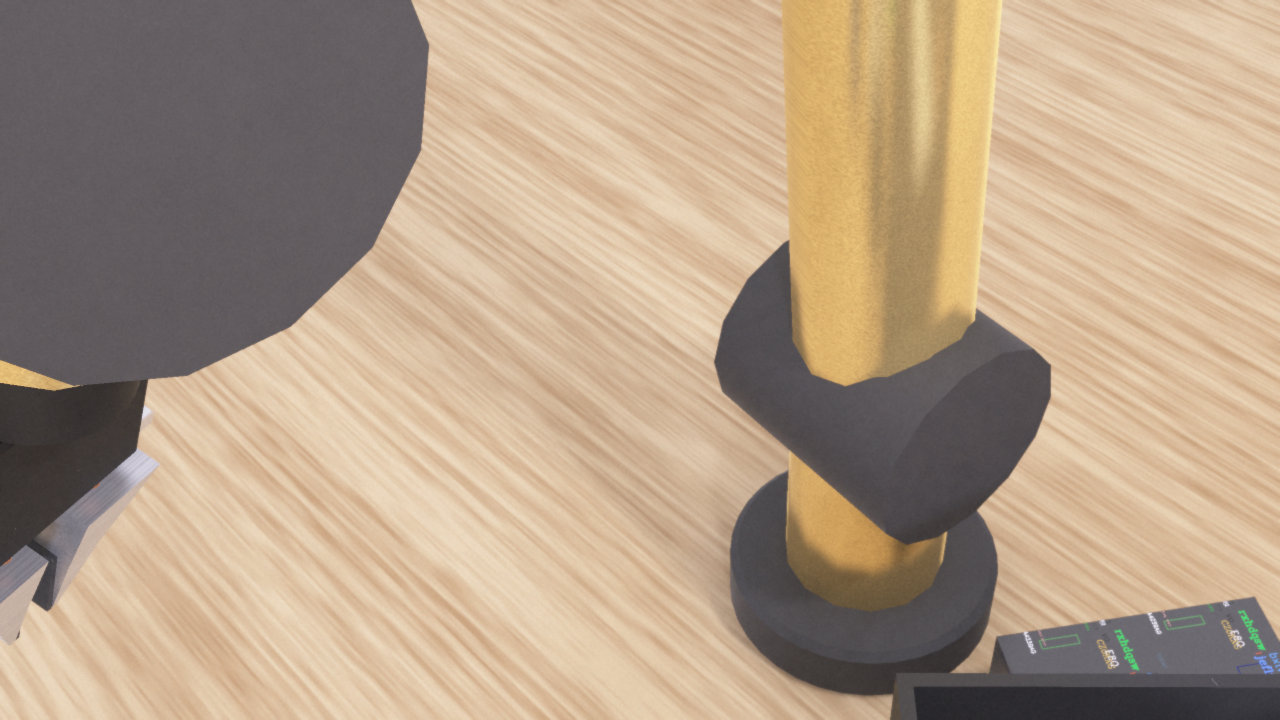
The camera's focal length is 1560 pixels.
[request] I want the one farther from the camera, pixel column 1054, row 641 or pixel column 238, row 99. Tell me briefly.
[reply] Pixel column 1054, row 641 is the farther one.
[request] I need to know which is nearer the camera, pixel column 419, row 311 or pixel column 119, row 306. Tell me briefly.
[reply] Pixel column 119, row 306 sits closer.
[request] Estimate the camera's range to pixel column 231, row 319. Report lengths in mm. A rough figure will do. Tell me briefly.
[reply] 312 millimetres from the camera.
